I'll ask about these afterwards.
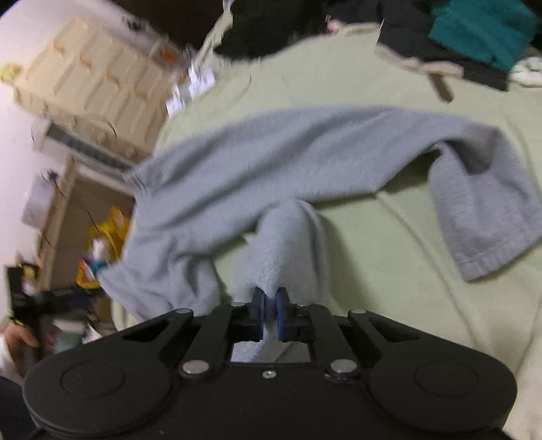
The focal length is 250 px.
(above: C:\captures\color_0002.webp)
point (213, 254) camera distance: 43.4 centimetres.
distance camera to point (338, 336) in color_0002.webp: 7.1 centimetres.
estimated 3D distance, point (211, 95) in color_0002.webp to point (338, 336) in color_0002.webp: 73.6 centimetres.
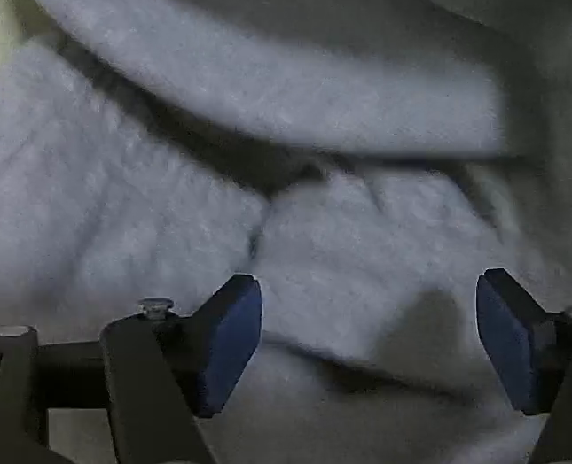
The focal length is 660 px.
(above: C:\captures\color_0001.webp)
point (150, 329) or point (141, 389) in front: Point (141, 389).
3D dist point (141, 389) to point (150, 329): 2.1 centimetres.
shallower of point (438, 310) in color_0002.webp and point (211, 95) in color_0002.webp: Point (438, 310) in color_0002.webp.
